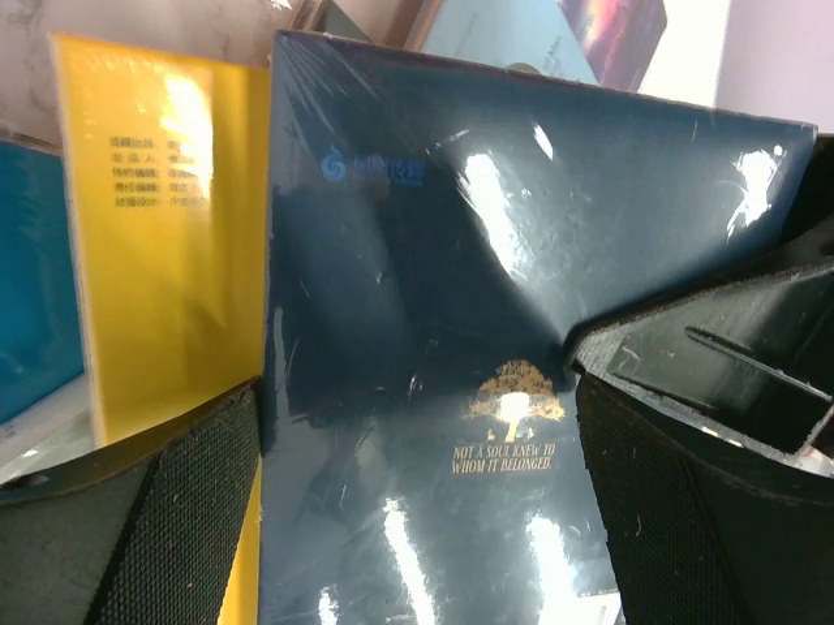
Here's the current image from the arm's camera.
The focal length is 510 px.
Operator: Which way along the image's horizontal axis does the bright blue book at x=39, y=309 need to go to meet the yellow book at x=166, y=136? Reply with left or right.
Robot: right
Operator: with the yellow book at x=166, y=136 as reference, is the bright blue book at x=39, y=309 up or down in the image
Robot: down
